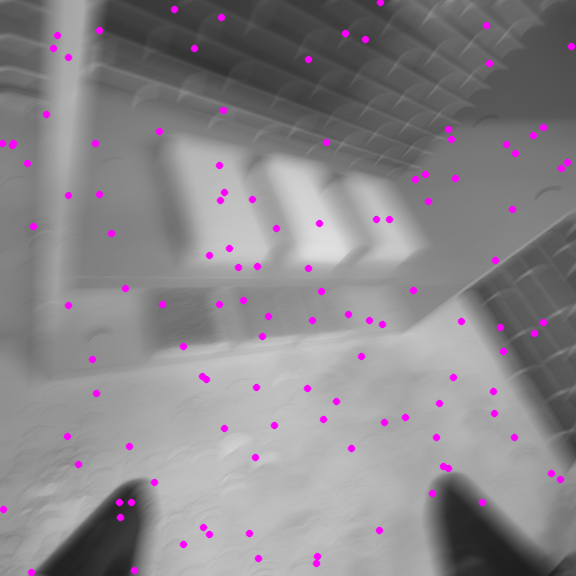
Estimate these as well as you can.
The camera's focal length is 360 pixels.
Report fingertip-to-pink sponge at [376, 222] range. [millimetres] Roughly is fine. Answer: 326 millimetres.
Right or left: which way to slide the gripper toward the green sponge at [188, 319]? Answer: Left.
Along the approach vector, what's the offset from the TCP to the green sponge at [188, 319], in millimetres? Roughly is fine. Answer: 260 millimetres.
